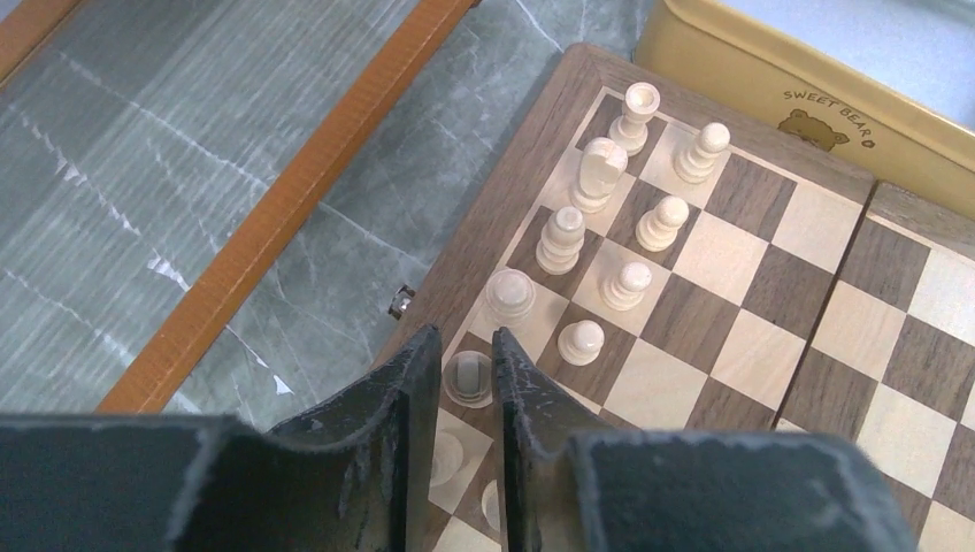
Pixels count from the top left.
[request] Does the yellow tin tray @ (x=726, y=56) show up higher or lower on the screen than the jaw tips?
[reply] The yellow tin tray @ (x=726, y=56) is higher in the photo.
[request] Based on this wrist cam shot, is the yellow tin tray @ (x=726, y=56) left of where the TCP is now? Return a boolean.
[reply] False
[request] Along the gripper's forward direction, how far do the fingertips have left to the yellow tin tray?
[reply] 124mm ahead.
